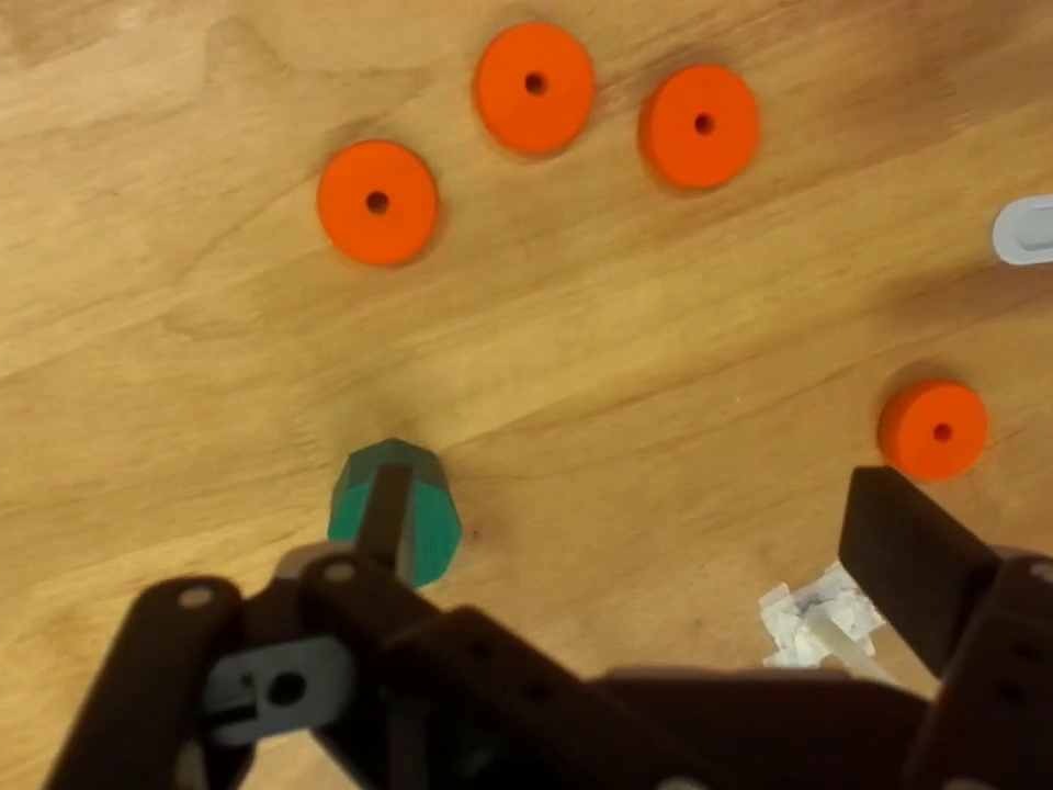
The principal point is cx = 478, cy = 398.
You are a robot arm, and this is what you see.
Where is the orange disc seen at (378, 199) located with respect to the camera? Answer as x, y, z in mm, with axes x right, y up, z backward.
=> (-30, 62, -248)
